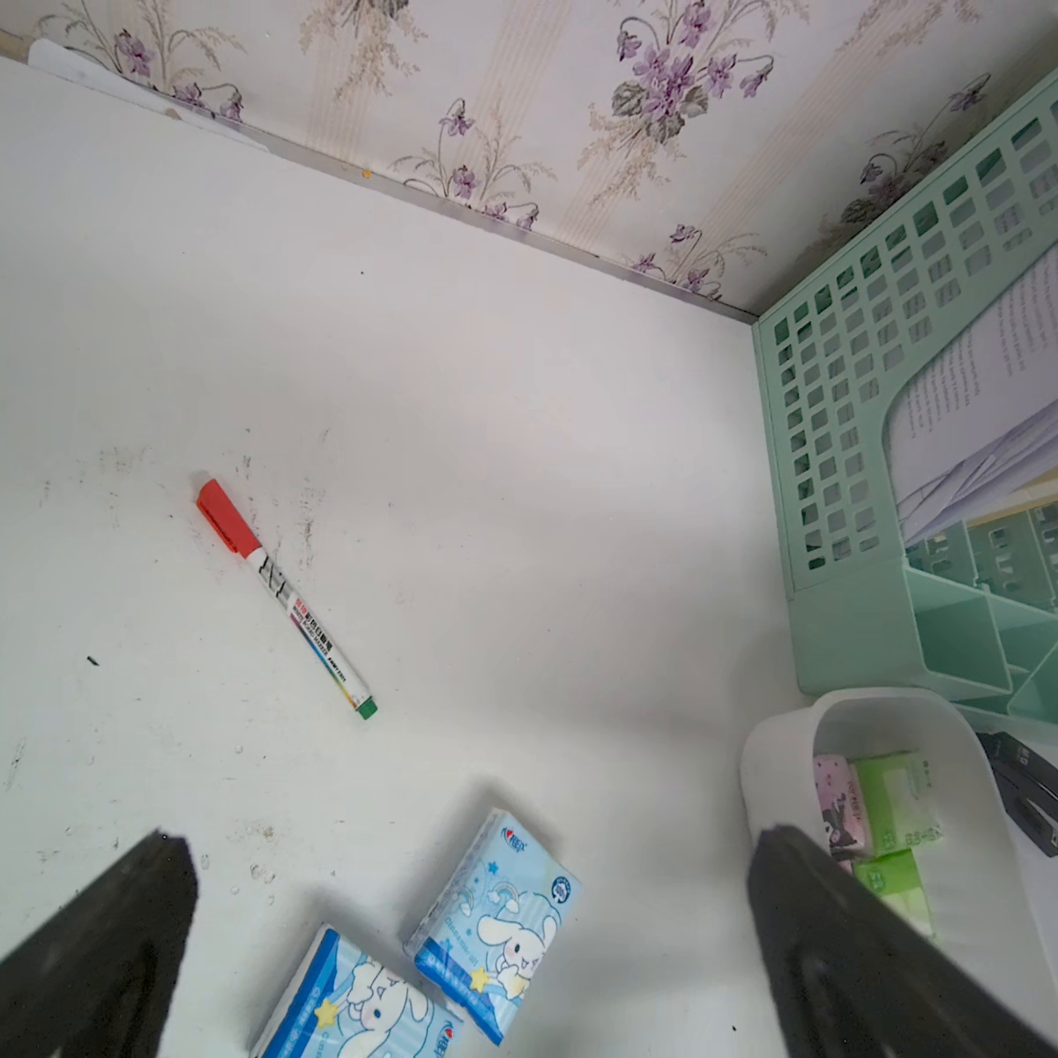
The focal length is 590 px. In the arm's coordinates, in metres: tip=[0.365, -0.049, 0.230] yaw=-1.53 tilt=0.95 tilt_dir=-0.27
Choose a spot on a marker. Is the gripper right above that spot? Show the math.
Marker: at (219, 512)
Going straight down, the gripper lands at: (298, 821)
Gap right in the image ≈ -0.056 m
Gap up in the image ≈ 0.137 m
Image right, in the arm's axes = (cos(yaw), sin(yaw)) = (cos(-1.53), sin(-1.53)) = (0.041, -0.999)
Image up, in the arm's axes = (-sin(yaw), cos(yaw)) = (0.999, 0.041)
Move = gap right × image right + gap up × image up = -0.056 × (0.041, -0.999) + 0.137 × (0.999, 0.041) = (0.135, 0.062) m
New position = tip + move = (0.365, -0.049) + (0.135, 0.062) = (0.500, 0.013) m
Distance to move = √(0.135² + 0.062²) = 0.149 m
Lined up (within 0.02 m)? 0.149 ≥ 0.02, so no
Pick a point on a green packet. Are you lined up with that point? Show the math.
Green packet: at (895, 780)
Going straight down, the gripper lands at: (298, 821)
Gap right in the image ≈ 0.363 m
Gap up in the image ≈ 0.017 m
Image right, in the arm's axes = (cos(yaw), sin(yaw)) = (cos(-1.53), sin(-1.53)) = (0.041, -0.999)
Image up, in the arm's axes = (-sin(yaw), cos(yaw)) = (0.999, 0.041)
Move = gap right × image right + gap up × image up = 0.363 × (0.041, -0.999) + 0.017 × (0.999, 0.041) = (0.032, -0.362) m
New position = tip + move = (0.365, -0.049) + (0.032, -0.362) = (0.397, -0.411) m
Distance to move = √(0.032² + (-0.362)²) = 0.363 m
Lined up (within 0.02 m)? 0.363 ≥ 0.02, so no
